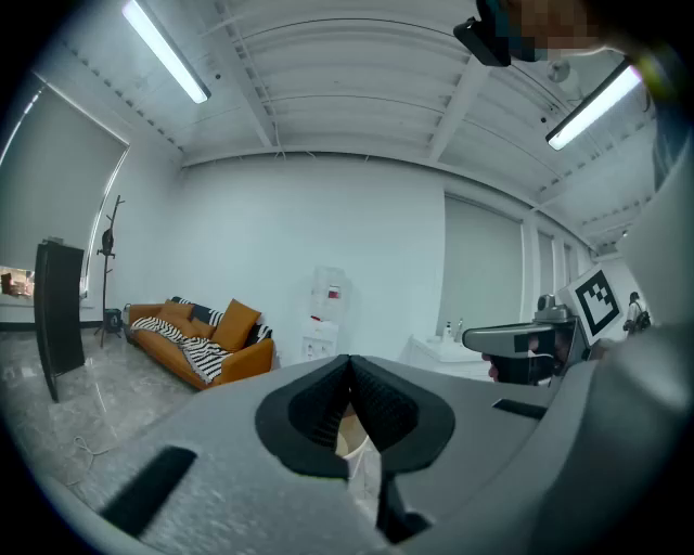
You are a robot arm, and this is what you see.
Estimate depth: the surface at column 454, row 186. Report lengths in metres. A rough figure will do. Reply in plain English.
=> 1.7 metres or so.
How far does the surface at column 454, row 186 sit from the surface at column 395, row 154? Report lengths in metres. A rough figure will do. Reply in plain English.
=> Looks like 0.9 metres.
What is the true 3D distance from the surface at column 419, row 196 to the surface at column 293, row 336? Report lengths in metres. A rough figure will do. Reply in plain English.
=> 2.0 metres
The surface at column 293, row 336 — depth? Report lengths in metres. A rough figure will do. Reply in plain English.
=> Somewhere near 1.5 metres.
